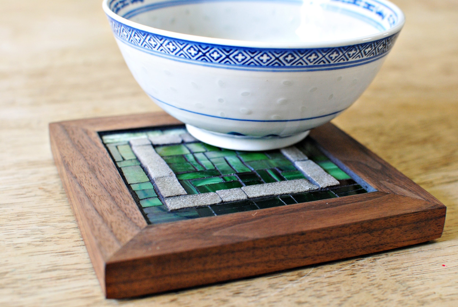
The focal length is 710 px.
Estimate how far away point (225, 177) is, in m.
0.316
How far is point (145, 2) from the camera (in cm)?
36.7
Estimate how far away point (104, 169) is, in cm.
31.2
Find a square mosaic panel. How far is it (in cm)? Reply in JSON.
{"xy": [221, 175], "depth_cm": 31.8}
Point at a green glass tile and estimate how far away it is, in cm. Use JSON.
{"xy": [218, 186], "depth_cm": 30.7}
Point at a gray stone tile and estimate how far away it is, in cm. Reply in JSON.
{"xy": [279, 188], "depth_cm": 30.5}
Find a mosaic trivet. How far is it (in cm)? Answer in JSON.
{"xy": [228, 203], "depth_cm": 29.4}
